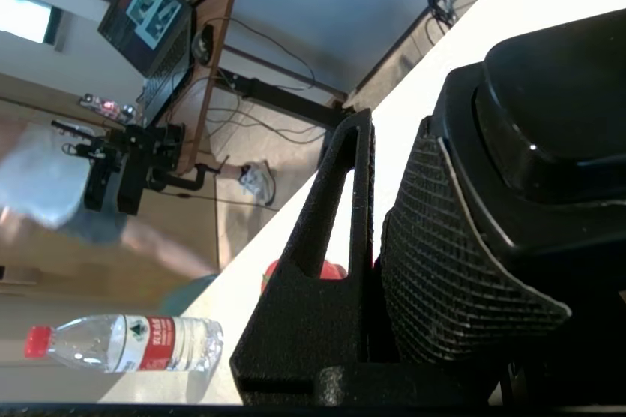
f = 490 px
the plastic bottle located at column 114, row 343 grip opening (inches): 2.5
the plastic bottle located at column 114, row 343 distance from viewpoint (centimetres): 54.7
